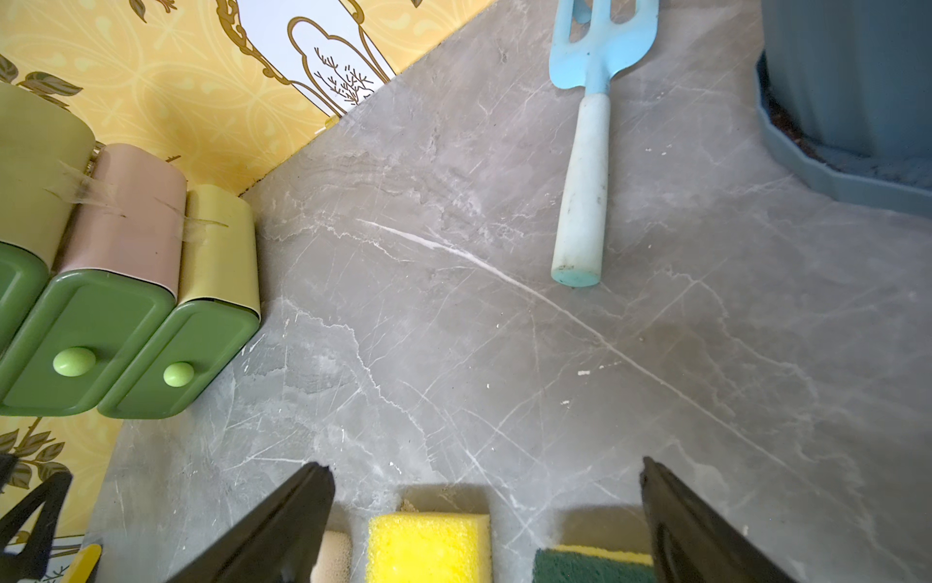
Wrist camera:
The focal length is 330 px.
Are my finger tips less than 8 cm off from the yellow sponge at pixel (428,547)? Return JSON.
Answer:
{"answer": false}
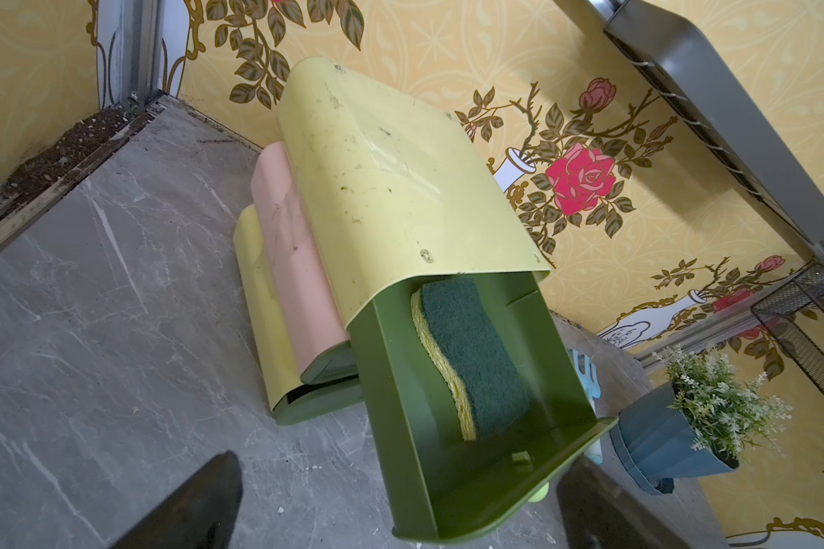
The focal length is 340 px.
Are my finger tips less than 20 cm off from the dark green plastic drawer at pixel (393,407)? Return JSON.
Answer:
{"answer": true}
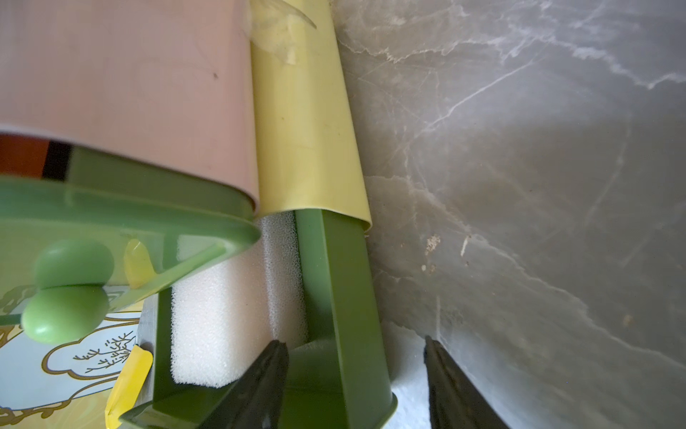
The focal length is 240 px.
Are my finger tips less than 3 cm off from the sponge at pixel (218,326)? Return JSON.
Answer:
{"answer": false}
